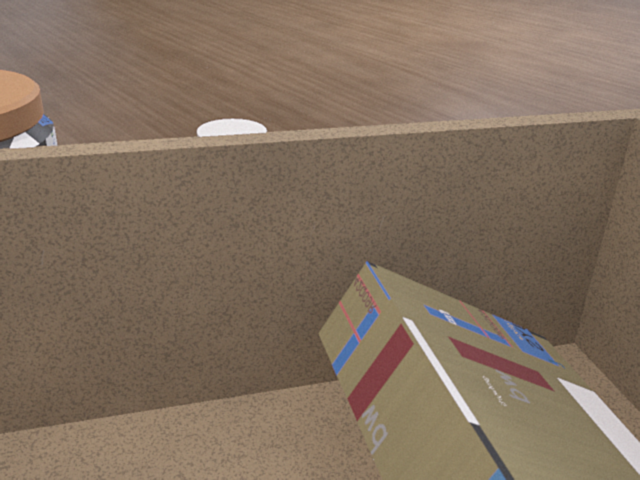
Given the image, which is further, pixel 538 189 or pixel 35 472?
pixel 538 189

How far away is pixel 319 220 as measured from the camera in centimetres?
26.4

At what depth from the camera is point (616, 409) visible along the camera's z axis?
0.30 m

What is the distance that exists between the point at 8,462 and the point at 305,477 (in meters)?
0.11

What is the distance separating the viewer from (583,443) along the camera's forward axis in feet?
0.69

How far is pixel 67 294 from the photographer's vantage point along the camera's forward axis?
0.25 metres

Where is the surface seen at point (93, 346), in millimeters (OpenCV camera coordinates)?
(-88, 42, 265)

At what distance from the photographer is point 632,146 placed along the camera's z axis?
284 mm

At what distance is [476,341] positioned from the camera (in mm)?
237

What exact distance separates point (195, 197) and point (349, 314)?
0.230 ft

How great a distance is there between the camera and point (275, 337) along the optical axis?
28.6 cm

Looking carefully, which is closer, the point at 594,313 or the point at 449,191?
the point at 449,191

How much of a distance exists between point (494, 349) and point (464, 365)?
34 mm

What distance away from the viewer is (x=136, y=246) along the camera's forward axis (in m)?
0.25

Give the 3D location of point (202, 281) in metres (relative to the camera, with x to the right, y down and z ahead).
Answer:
(-0.046, 0.016, 0.263)

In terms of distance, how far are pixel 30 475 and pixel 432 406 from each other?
0.16 m

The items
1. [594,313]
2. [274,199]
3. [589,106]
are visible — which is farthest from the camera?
[589,106]

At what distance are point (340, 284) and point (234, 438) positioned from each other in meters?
0.08

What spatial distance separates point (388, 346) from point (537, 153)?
0.11 meters

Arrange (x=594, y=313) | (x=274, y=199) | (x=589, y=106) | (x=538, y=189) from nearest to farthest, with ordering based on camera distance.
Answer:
(x=274, y=199) → (x=538, y=189) → (x=594, y=313) → (x=589, y=106)

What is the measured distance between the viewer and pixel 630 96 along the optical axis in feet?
2.37

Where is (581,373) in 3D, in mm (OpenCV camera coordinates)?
(123, 63, 318)
